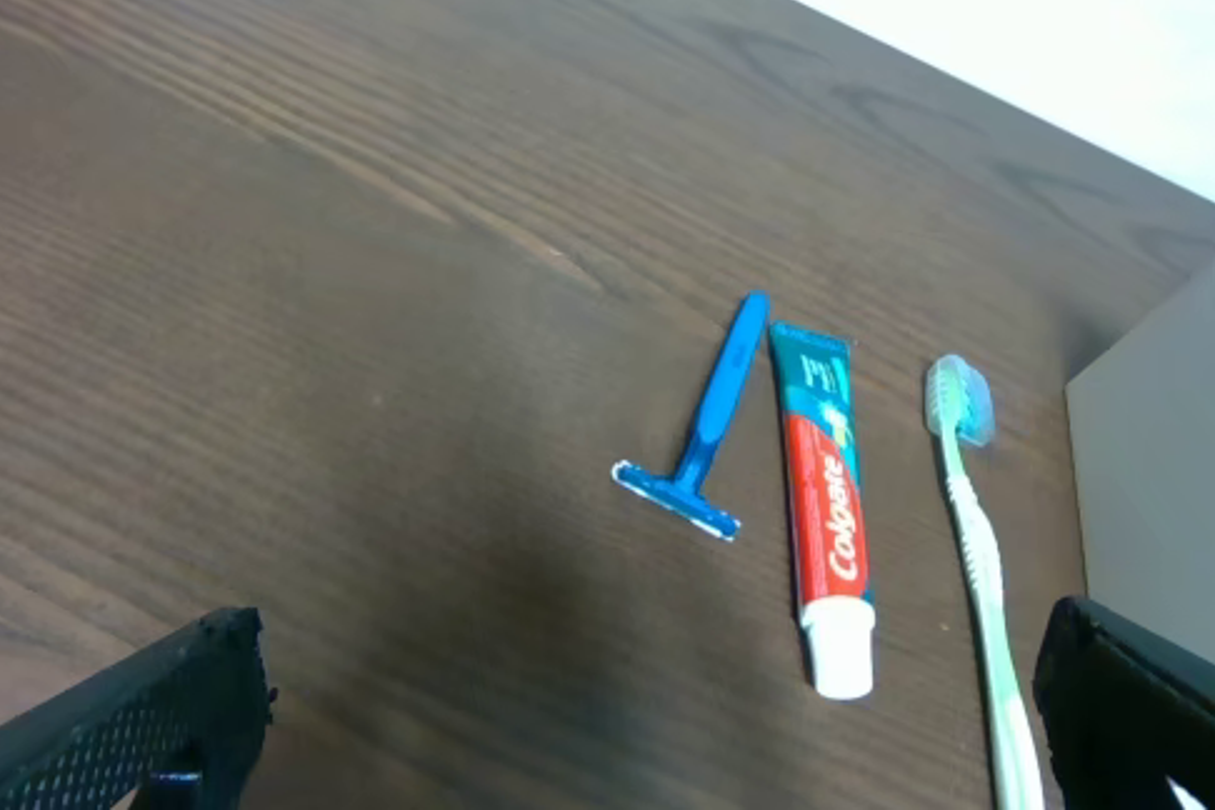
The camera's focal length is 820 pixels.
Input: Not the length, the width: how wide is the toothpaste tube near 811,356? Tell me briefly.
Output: 0.021 metres
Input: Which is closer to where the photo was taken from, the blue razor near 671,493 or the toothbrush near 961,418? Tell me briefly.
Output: The blue razor, by the look of it.
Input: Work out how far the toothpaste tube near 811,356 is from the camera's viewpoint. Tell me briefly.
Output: Somewhere near 0.316 metres.
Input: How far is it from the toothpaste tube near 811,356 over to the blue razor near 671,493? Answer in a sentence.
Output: They're about 0.090 metres apart.
